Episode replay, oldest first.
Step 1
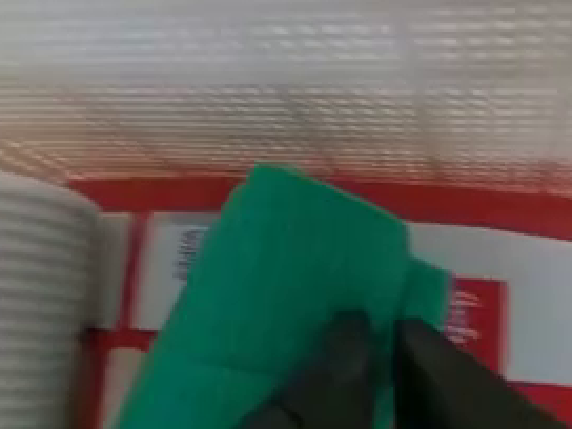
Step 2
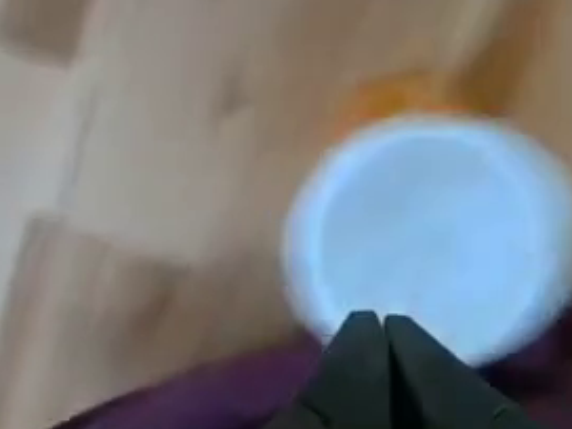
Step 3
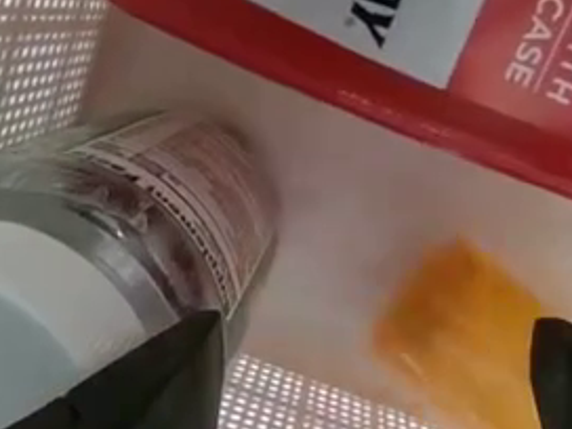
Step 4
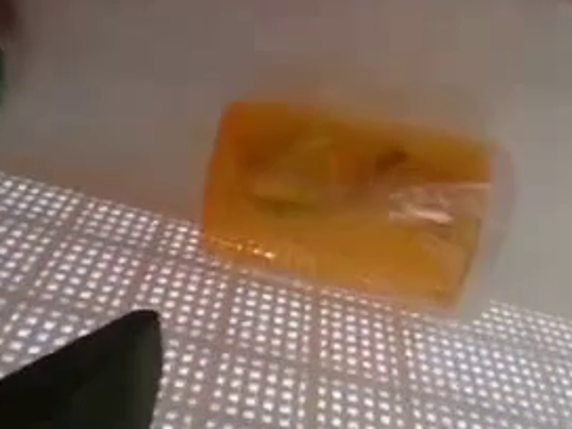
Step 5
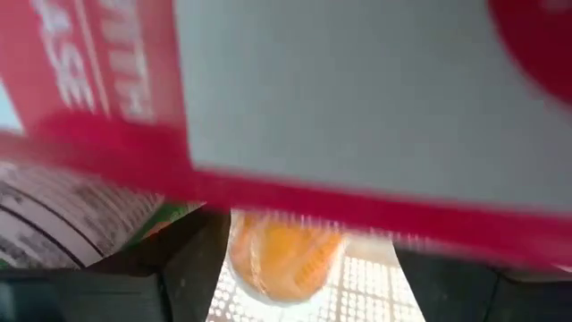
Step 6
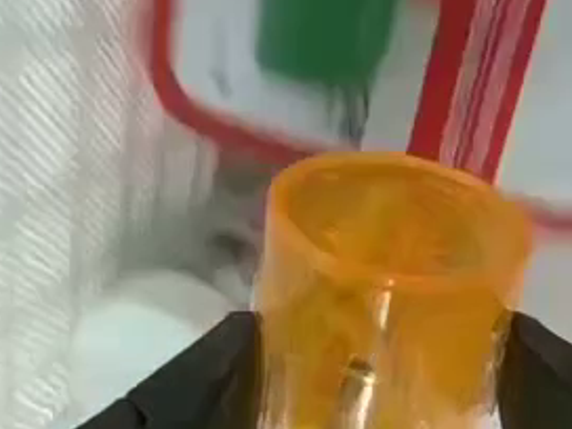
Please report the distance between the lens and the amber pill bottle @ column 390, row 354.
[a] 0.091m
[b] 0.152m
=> a
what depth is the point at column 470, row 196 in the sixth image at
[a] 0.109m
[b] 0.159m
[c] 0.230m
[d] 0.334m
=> a
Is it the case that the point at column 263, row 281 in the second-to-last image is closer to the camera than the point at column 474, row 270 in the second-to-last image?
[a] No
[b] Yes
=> a
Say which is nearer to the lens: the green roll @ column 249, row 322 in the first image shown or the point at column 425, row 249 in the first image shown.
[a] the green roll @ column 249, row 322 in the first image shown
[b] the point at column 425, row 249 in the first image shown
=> a
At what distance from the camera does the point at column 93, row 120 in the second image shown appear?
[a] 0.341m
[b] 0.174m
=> b
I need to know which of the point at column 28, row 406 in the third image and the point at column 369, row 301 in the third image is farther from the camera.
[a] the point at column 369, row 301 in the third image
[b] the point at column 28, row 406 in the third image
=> a
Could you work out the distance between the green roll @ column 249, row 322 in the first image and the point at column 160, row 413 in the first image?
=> 0.017m
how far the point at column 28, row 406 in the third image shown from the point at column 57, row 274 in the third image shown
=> 0.018m
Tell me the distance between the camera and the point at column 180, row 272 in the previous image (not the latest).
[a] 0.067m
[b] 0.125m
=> a
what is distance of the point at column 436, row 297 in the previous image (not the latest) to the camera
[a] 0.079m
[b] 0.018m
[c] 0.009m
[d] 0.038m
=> a
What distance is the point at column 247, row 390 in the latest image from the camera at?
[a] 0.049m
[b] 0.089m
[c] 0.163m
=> b
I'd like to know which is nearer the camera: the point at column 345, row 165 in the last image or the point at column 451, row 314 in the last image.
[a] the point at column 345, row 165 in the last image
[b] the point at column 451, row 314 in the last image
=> b
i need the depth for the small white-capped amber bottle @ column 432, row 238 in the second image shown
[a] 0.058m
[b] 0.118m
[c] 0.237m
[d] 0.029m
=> b
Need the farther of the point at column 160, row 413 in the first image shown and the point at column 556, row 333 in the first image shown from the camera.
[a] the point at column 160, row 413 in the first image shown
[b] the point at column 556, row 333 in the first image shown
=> b
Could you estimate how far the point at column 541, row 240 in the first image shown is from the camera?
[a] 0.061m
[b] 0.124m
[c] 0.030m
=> b
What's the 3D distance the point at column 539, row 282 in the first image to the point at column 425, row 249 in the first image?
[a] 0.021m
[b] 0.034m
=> a
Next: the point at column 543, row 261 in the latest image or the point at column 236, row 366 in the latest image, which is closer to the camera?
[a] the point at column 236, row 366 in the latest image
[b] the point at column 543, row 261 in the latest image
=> a
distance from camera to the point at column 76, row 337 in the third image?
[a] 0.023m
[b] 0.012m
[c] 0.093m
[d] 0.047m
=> c
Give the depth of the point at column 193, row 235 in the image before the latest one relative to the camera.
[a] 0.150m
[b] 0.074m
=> b
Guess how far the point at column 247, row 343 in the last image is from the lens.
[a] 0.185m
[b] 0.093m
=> b
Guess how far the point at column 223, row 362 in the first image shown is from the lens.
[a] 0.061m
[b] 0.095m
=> b
